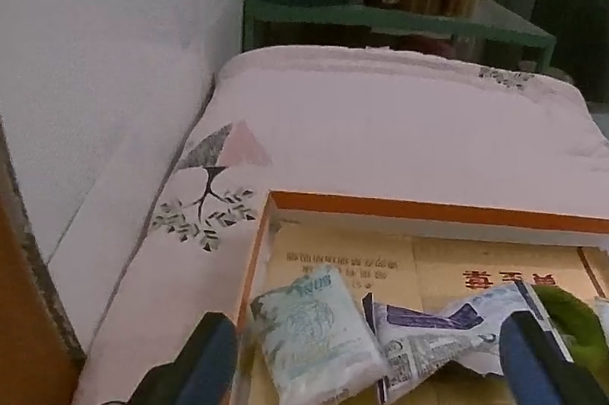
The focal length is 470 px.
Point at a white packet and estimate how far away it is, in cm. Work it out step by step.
Position in the image: (319, 346)
Edge pixels: (267, 365), (364, 319)
Size in the image = √((364 − 267)² + (365 − 319)²) = 107 px
True size ≈ 5.4 cm
Depth = focal length × true size ÷ size in the image = 470 × 5.4 ÷ 107 = 23.7 cm
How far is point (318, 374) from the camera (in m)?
0.211
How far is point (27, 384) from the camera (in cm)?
16.7
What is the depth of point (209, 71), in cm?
65.3
